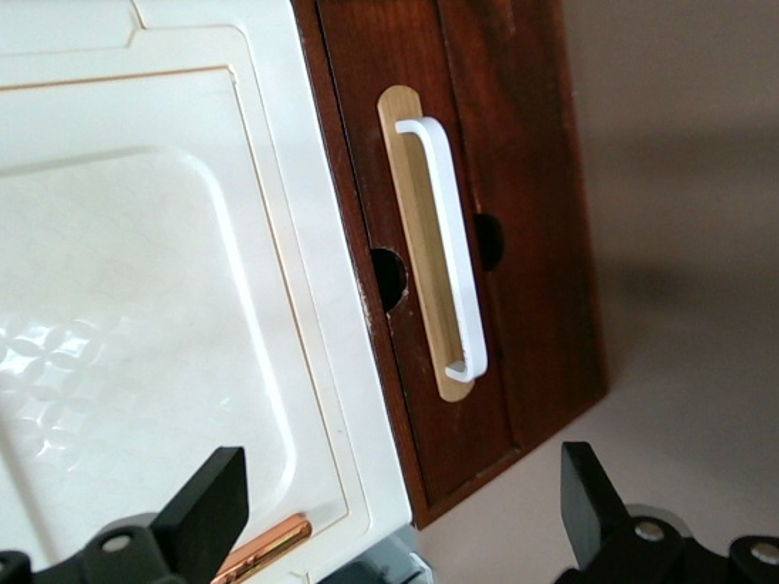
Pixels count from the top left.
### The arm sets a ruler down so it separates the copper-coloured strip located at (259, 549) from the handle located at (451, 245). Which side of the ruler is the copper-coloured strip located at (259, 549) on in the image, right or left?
Left

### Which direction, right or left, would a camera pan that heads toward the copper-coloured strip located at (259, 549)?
Left

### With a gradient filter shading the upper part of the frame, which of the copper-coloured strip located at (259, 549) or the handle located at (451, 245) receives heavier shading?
The handle

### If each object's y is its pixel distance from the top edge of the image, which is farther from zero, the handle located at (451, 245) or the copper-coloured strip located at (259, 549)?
The copper-coloured strip

